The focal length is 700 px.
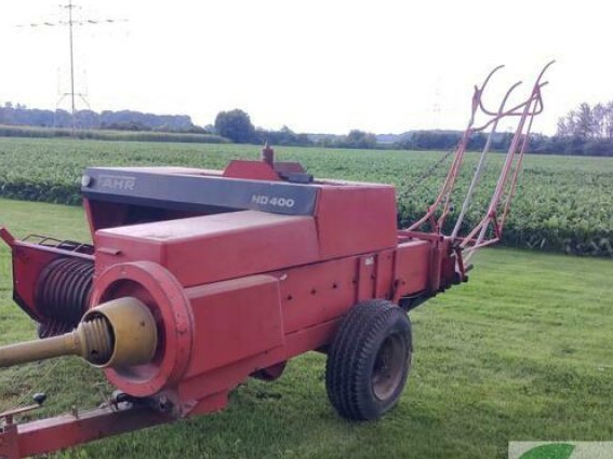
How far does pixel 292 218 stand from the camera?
11.9 feet

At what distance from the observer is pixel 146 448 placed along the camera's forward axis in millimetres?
3848

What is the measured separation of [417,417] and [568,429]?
37.8 inches

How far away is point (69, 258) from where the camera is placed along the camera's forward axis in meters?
4.49

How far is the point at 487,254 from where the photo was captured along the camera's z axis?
11.6 m

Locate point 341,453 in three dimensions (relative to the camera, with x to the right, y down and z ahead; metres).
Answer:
(0.20, 1.27, 3.89)

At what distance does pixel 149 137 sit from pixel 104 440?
2301 inches

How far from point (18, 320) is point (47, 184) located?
11.8 m

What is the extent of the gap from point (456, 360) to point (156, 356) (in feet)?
11.4

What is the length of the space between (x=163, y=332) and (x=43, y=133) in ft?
207

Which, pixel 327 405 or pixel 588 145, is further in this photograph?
pixel 588 145

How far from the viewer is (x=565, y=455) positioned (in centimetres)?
405

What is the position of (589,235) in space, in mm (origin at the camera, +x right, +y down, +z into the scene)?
(4890, 112, 11892)

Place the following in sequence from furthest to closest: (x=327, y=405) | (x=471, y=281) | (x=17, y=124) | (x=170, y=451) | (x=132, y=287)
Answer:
(x=17, y=124) → (x=471, y=281) → (x=327, y=405) → (x=170, y=451) → (x=132, y=287)

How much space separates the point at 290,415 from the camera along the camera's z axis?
4.40m

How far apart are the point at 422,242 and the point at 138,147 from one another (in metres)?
40.8

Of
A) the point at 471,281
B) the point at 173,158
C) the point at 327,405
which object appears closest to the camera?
the point at 327,405

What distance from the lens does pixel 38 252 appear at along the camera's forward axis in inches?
178

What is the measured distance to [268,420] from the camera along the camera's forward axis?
4.28 metres

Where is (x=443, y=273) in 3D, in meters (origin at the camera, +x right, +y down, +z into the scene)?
(1.02, 0.33, 5.14)

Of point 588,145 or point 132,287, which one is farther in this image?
point 588,145

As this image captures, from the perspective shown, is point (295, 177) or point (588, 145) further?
point (588, 145)

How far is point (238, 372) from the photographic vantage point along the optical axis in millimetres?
3183
